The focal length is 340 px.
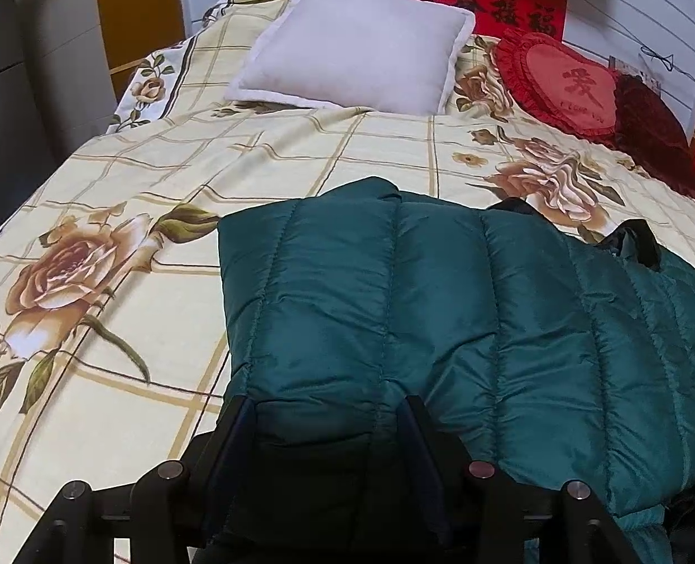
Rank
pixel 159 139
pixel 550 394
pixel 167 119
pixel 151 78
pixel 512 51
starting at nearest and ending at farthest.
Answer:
pixel 550 394, pixel 159 139, pixel 167 119, pixel 151 78, pixel 512 51

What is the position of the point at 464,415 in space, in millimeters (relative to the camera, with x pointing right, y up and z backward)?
(40, -44, -104)

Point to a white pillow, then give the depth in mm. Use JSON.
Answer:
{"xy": [356, 42], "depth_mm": 515}

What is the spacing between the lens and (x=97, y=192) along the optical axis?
324mm

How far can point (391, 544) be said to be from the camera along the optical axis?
8.5 centimetres

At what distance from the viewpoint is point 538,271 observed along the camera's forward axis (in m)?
0.141

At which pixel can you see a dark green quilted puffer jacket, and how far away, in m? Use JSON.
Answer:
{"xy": [440, 310], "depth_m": 0.129}

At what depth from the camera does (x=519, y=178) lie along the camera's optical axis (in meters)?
0.354

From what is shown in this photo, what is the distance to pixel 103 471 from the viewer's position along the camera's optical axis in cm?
12.1

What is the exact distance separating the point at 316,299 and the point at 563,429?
0.105m

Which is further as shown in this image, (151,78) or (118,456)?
(151,78)

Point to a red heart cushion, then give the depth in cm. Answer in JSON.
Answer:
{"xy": [562, 87], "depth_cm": 67.7}

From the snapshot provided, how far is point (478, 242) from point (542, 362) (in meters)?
0.065

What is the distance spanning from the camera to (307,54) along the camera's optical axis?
0.517 meters

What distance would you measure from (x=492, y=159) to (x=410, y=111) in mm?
217

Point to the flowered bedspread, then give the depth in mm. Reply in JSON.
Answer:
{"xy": [116, 176], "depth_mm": 346}

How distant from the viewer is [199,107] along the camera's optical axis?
1.949 feet

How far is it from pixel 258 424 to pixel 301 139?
373mm

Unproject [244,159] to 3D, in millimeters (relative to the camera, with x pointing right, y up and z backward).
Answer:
(-107, 132, -338)

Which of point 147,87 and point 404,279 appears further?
point 147,87

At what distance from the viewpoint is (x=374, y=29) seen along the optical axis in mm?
514
